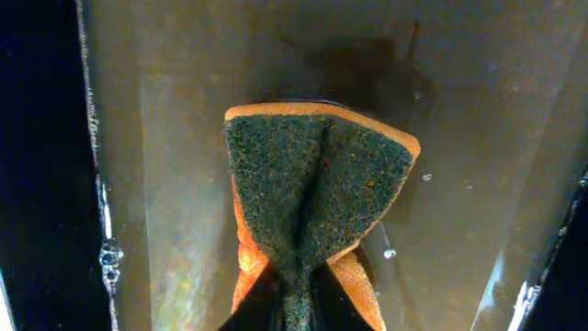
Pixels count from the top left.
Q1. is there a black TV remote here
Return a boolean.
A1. False

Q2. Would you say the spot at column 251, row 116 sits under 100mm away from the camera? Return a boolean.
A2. True

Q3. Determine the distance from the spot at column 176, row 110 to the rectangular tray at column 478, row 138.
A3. 104mm.

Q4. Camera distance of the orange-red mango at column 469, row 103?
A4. Not visible.

